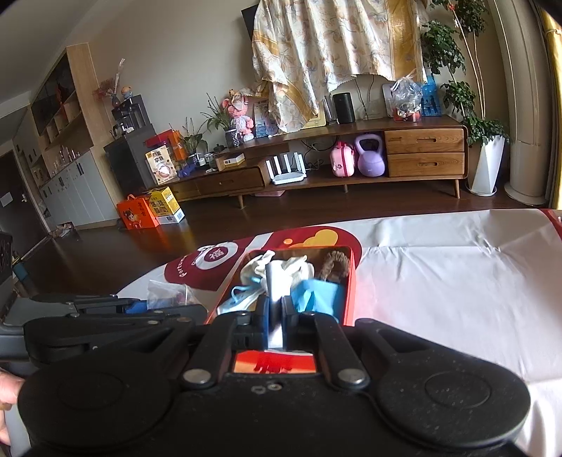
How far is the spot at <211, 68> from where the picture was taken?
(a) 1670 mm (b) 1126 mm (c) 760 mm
a
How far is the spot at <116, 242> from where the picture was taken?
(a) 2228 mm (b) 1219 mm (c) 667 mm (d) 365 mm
a
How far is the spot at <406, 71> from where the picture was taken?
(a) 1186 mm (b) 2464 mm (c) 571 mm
a
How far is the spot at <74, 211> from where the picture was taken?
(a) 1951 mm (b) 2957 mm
b
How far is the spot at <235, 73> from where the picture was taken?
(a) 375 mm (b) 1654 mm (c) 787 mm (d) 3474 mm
b
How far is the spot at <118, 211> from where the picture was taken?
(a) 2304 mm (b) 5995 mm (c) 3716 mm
a
